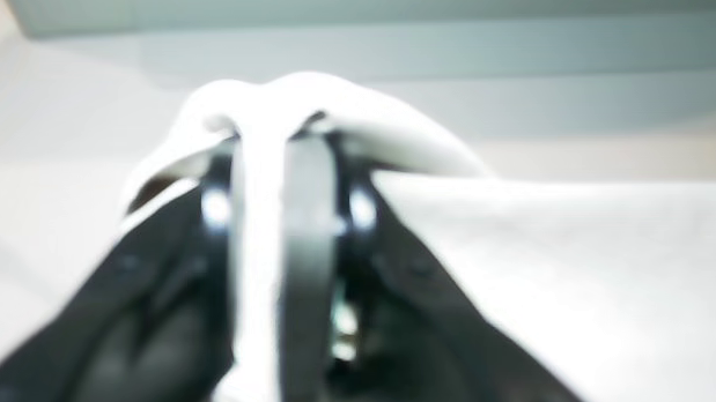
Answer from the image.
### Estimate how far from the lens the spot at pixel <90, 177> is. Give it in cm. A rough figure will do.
45 centimetres

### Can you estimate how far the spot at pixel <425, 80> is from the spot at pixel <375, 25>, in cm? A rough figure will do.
6 centimetres

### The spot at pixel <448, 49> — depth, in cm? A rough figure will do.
53 centimetres

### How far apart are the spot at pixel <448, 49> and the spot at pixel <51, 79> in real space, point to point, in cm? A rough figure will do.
33 centimetres

